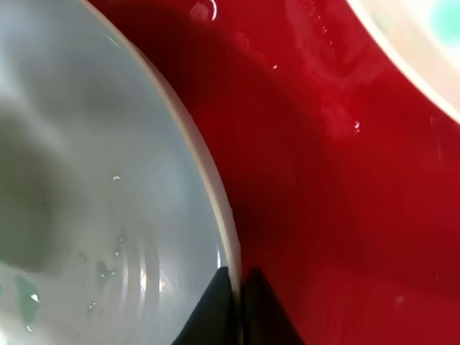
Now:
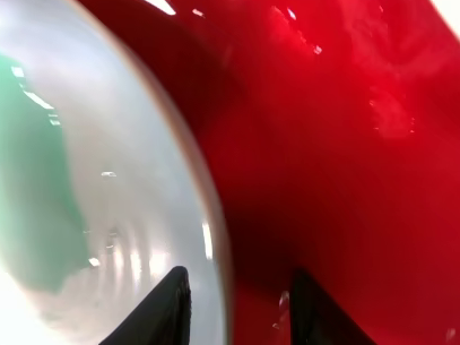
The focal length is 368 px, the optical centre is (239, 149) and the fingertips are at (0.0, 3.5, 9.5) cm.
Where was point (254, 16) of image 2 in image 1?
[222, 38]
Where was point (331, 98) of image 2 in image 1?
[288, 106]
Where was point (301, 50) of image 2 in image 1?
[263, 66]
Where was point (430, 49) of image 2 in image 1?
[365, 62]
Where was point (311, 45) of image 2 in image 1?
[270, 64]
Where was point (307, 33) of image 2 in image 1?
[266, 53]
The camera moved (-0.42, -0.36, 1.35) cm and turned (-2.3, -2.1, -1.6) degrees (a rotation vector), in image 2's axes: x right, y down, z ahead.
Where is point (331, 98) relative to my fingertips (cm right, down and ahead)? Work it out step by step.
In image 1: (288, 106)
Lens distortion: small
Without the rotation = (288, 106) rotated by (2.3, 2.1, 1.6) degrees = (304, 92)
Disparity in x = 304 - 331 = -27 px
Pixels from centre = 304 - 239 = 65 px
Depth = (focal length * move right - pixels from centre * move ahead) / disparity = (368 * (-0.42) - 65 * 1.35) / (-27) = (-154.56 - 87.75) / (-27) = -242.31 / (-27) = 9.0 cm
Right of the camera = (x - centre x) * depth / focal length = (331 - 239) * 9.0 / 368 = 2.2 cm
Down from the camera = (y - centre y) * depth / focal length = (98 - 149) * 9.0 / 368 = -1.2 cm
Offset = (right, down, depth) - fingertips = (2.2, -1.2, 9.0) - (0.0, 3.5, 9.5) = (2.2, -4.7, -0.5) cm
If I closed now, would that point be between the fingertips? no
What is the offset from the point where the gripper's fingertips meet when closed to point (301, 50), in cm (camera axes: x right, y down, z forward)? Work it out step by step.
In image 1: (263, 66)
Lens distortion: small
Without the rotation = (263, 66) rotated by (2.3, 2.1, 1.6) degrees = (279, 51)
Disparity in x = 279 - 301 = -22 px
Pixels from centre = 279 - 239 = 40 px
Depth = (focal length * move right - pixels from centre * move ahead) / disparity = (368 * (-0.42) - 40 * 1.35) / (-22) = (-154.56 - 54) / (-22) = -208.56 / (-22) = 9.5 cm
Right of the camera = (x - centre x) * depth / focal length = (301 - 239) * 9.5 / 368 = 1.6 cm
Down from the camera = (y - centre y) * depth / focal length = (50 - 149) * 9.5 / 368 = -2.6 cm
Offset = (right, down, depth) - fingertips = (1.6, -2.6, 9.5) - (0.0, 3.5, 9.5) = (1.6, -6.1, 0.0) cm
If I closed now, would that point be between the fingertips? no
